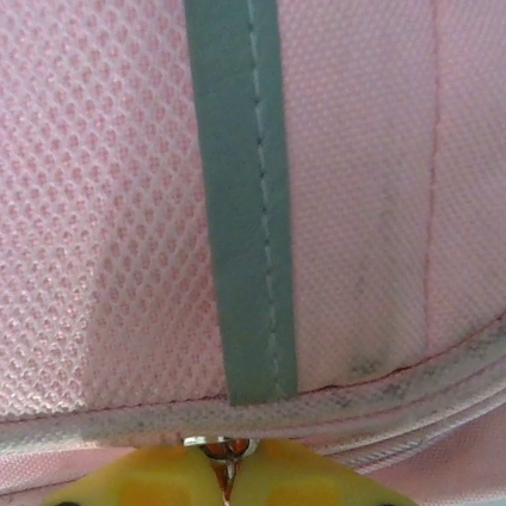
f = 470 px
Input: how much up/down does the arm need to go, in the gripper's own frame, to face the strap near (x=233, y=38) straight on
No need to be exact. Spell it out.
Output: up: seven centimetres
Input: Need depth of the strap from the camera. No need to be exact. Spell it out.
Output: six centimetres
